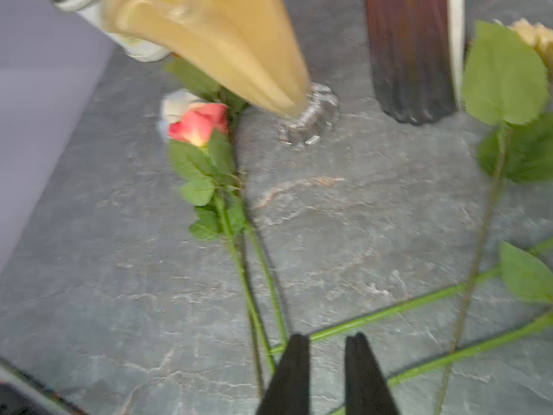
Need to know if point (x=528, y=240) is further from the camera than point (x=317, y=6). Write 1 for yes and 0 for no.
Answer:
0
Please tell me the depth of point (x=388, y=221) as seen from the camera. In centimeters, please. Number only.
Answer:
31.1
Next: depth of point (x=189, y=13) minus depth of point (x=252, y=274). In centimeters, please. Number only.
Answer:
-17.6
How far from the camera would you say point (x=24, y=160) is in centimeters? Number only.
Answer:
67.6
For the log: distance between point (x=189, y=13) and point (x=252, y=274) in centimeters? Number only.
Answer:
25.5
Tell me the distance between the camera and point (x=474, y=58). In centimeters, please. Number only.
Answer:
24.7
